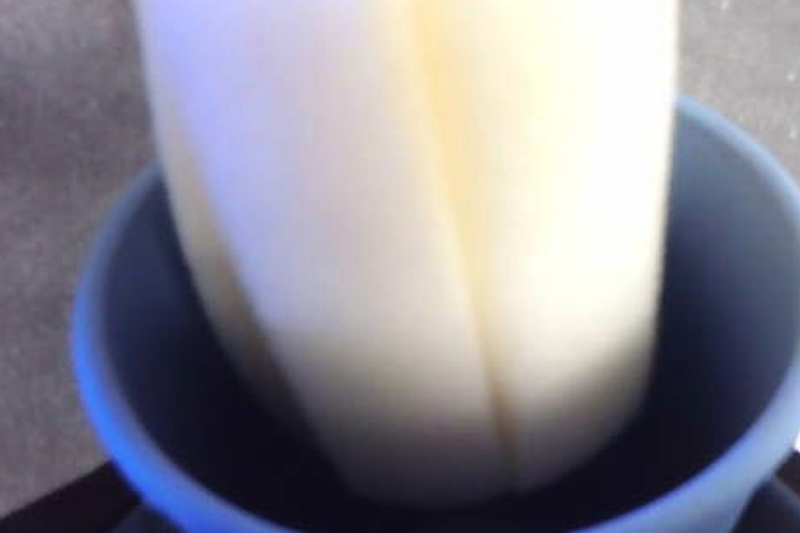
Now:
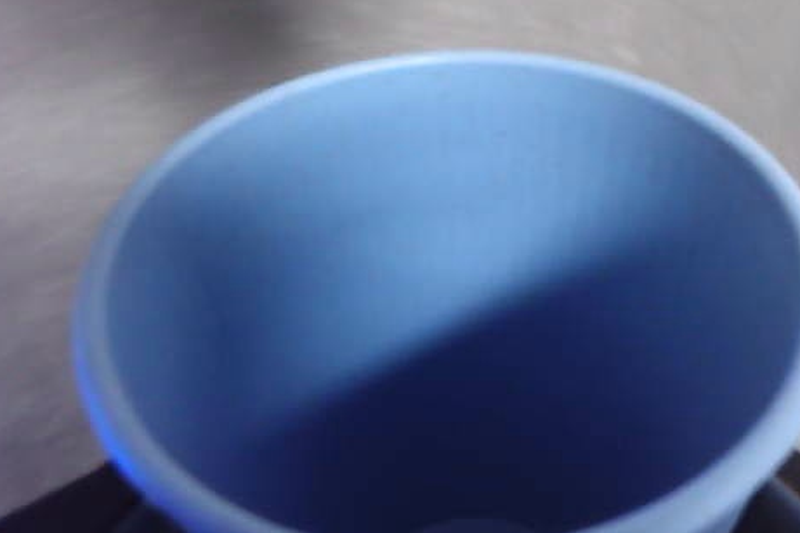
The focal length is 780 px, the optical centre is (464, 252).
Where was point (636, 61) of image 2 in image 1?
hidden
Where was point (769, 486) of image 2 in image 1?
on the gripper
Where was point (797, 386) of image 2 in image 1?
on the gripper
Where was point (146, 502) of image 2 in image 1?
on the gripper
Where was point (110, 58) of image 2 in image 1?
out of view
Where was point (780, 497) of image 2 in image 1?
on the gripper
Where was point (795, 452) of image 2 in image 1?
on the gripper
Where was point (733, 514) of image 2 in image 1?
on the gripper
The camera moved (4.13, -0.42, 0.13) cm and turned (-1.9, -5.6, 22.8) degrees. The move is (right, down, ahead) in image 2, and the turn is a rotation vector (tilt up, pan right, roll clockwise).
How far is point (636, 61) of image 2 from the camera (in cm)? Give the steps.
Same point in image 1: hidden, so can't triangulate
Depth ≈ 38.9 cm
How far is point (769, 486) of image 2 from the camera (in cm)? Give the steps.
Same point in image 1: it moves with the camera, so can't triangulate
Depth ≈ 9.8 cm
